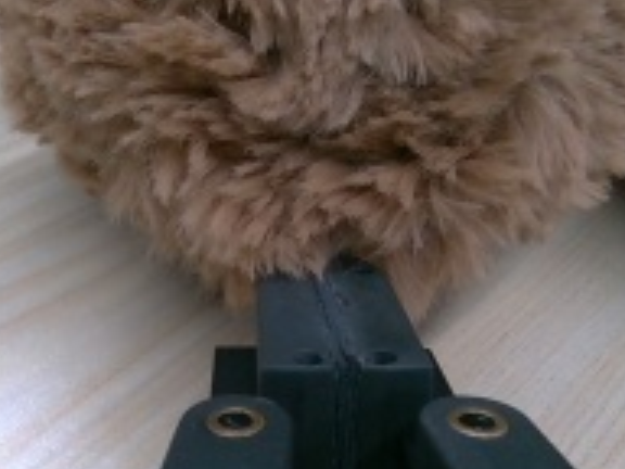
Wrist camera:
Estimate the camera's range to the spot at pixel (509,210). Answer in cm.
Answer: It's roughly 10.4 centimetres from the lens.
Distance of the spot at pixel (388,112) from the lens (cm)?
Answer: 9.7 centimetres.
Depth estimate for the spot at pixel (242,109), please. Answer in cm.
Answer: Roughly 9.5 centimetres.
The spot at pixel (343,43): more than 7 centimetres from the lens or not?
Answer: Yes
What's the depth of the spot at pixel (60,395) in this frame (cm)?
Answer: I'd say 13.5 centimetres.
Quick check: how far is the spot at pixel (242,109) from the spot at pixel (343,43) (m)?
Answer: Just about 0.015 metres.
